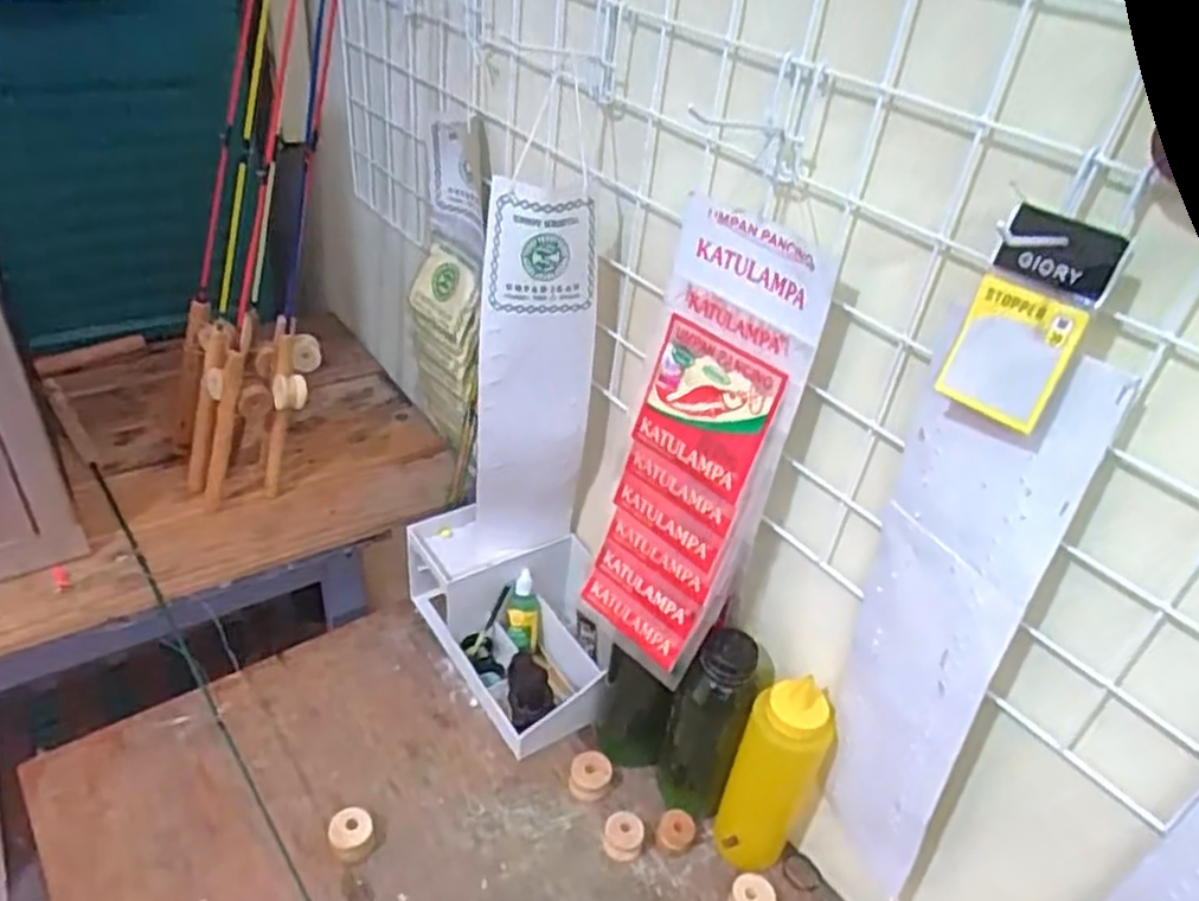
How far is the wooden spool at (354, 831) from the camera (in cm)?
66.6
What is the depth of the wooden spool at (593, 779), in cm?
72.9
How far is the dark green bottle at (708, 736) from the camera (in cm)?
69.1
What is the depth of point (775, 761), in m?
0.625
